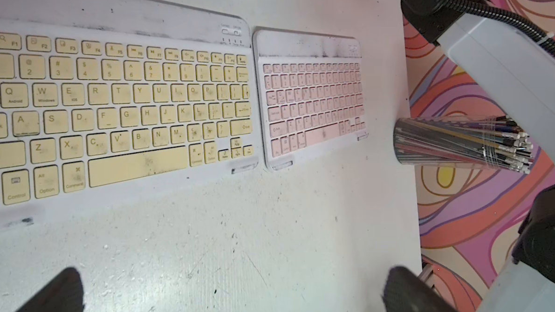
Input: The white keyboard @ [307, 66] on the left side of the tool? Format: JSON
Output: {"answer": false}
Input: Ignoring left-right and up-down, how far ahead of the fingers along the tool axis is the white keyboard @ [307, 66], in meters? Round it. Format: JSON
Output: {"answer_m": 0.32}
